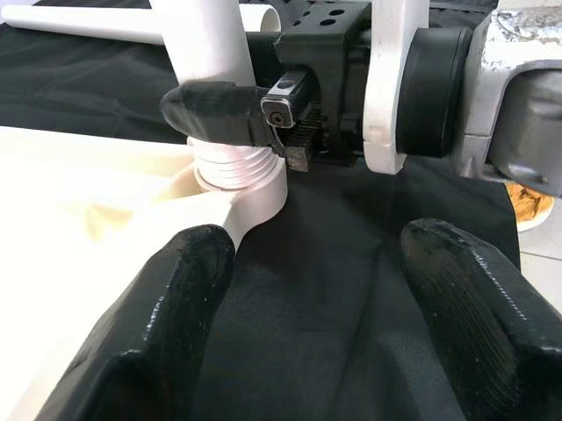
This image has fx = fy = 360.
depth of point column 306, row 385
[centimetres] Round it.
The camera is separated from point column 306, row 385 by 15 centimetres.
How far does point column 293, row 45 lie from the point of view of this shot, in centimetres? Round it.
Point column 293, row 45 lies at roughly 13 centimetres from the camera.
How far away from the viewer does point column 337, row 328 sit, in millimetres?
Measured from the camera, point column 337, row 328 is 168 millimetres away.
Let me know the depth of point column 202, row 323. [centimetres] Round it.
Point column 202, row 323 is at a depth of 8 centimetres.
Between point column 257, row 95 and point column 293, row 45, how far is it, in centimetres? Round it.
Straight-line distance, point column 293, row 45 to point column 257, row 95: 2 centimetres.
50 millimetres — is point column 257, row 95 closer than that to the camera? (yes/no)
no
